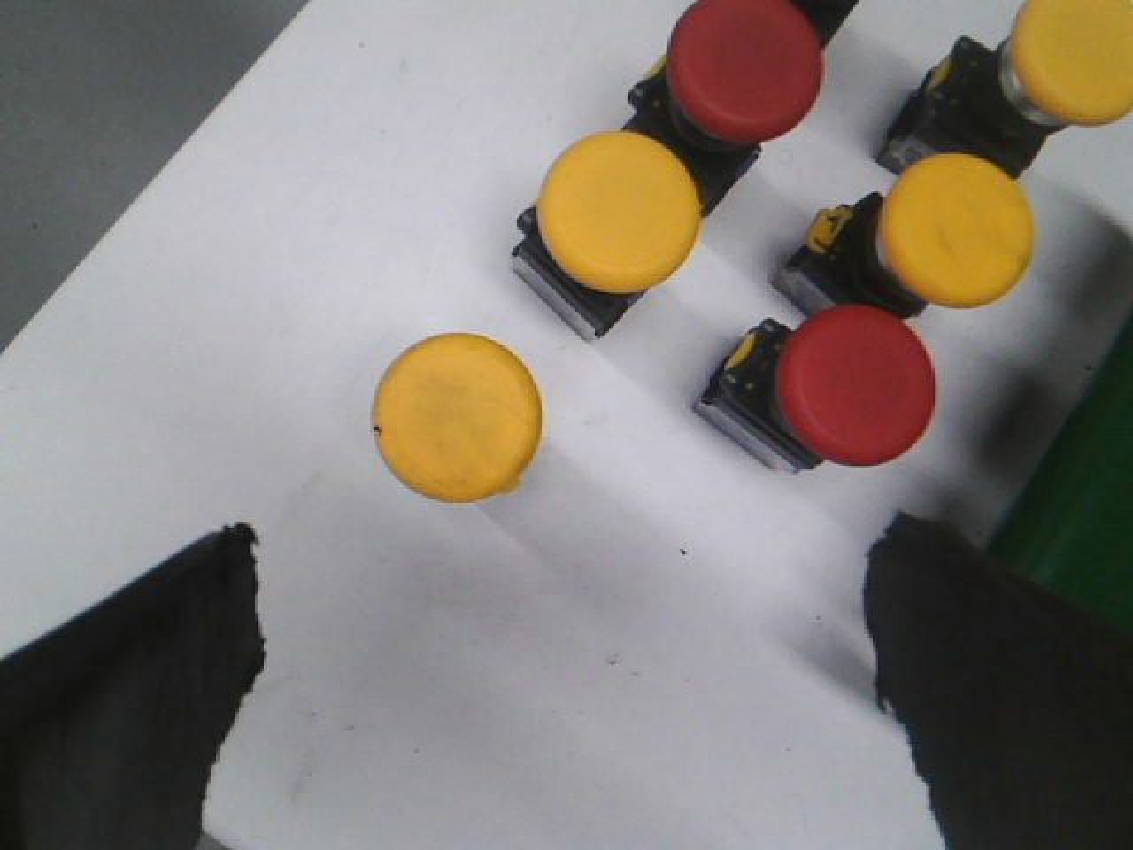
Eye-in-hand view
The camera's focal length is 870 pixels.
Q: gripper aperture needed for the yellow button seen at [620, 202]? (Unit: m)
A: 0.037
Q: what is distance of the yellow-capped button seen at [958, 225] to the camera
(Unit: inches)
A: 8.3
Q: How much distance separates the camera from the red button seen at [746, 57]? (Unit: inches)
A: 8.2
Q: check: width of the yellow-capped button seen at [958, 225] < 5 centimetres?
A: yes
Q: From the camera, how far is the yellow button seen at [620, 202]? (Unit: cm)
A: 20.1
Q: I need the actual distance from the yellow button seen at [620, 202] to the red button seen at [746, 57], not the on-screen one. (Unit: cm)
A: 4.8
